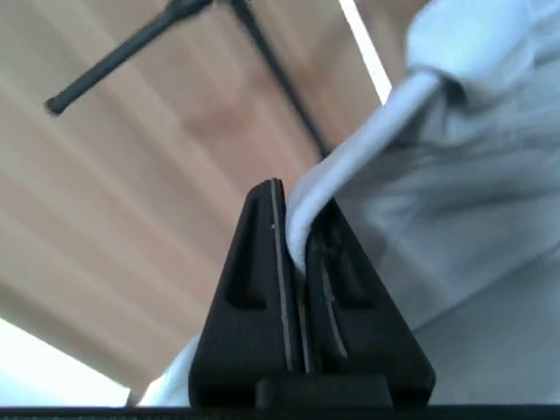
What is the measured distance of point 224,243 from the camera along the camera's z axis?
1.009m

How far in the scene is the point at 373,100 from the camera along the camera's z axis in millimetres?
759

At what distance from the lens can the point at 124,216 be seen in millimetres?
911

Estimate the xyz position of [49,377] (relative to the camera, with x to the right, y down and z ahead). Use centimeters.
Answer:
(-76.4, 55.7, 121.4)

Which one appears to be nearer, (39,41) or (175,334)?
(39,41)

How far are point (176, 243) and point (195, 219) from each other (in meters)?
0.089

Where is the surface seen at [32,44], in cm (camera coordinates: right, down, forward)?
(-44.3, -29.6, 65.1)

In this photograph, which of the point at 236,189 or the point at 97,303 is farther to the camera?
the point at 97,303

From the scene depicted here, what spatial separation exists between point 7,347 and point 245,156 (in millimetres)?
986

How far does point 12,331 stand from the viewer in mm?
1142

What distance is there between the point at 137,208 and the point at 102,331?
572 mm

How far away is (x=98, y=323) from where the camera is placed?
1.184 metres

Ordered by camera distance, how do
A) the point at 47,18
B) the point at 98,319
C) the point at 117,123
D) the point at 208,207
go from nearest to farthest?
the point at 47,18 < the point at 117,123 < the point at 208,207 < the point at 98,319

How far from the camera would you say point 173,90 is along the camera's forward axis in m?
0.716

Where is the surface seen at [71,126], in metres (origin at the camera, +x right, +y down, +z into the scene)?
(-0.424, -0.171, 0.751)

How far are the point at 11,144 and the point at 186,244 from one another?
45.1 cm

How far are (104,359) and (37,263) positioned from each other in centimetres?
52.4

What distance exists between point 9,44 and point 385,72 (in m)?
0.683

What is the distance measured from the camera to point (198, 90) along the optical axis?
724 mm

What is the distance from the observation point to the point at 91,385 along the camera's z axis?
4.375ft

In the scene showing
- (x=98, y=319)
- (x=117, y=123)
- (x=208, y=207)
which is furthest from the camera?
(x=98, y=319)

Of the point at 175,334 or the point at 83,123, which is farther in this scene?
the point at 175,334

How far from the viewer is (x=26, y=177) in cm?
81.7
